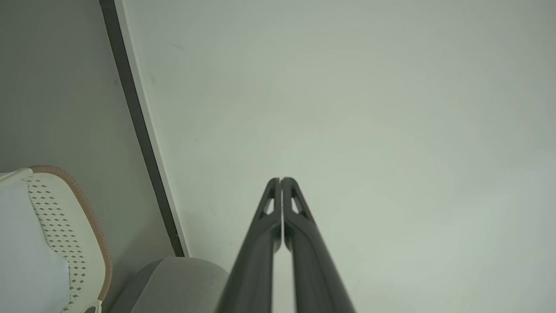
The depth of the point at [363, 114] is 27 inches.
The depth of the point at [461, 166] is 29 inches.
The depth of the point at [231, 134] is 28 inches.
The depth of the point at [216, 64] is 25 inches.
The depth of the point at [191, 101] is 27 inches.
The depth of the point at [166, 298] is 22 inches.
